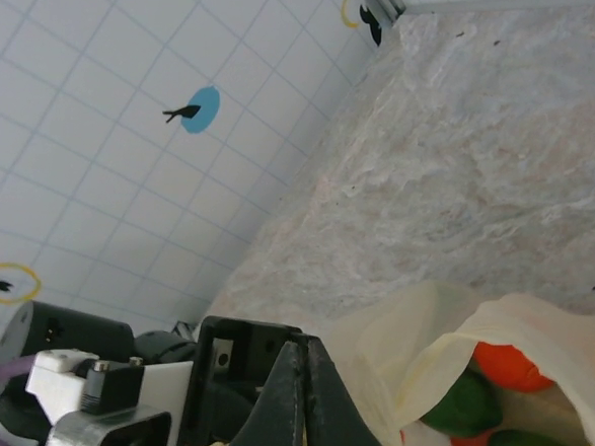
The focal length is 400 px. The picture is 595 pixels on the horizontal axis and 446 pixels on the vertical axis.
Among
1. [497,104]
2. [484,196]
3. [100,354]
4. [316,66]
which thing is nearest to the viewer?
[100,354]

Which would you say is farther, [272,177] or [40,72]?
[272,177]

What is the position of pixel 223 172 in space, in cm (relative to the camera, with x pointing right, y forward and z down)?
(-13.3, 71.2, -9.0)

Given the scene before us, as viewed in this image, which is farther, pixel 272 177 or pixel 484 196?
pixel 272 177

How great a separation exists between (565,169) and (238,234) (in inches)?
21.34

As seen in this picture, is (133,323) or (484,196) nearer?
(484,196)

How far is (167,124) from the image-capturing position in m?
0.629

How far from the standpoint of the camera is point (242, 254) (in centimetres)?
79.9

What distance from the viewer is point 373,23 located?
76.9cm

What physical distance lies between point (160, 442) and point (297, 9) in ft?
2.268

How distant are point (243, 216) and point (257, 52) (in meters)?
0.297

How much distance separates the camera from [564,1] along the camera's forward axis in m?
0.506

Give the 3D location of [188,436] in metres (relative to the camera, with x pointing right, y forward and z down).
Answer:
(-0.052, 0.187, 0.101)

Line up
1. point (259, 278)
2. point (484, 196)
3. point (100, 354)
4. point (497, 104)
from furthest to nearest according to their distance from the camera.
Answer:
point (259, 278) > point (497, 104) > point (484, 196) > point (100, 354)

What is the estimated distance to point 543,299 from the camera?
379mm

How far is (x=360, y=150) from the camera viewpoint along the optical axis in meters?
0.640

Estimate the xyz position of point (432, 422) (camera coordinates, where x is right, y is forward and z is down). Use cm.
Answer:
(12.0, 35.3, 17.7)

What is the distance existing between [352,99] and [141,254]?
0.462 meters

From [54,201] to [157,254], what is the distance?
18.7cm

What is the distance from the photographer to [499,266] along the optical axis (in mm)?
421

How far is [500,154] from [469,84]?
13.3cm

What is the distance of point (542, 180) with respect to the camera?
427mm

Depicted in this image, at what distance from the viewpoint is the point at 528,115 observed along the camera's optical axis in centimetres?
47.0
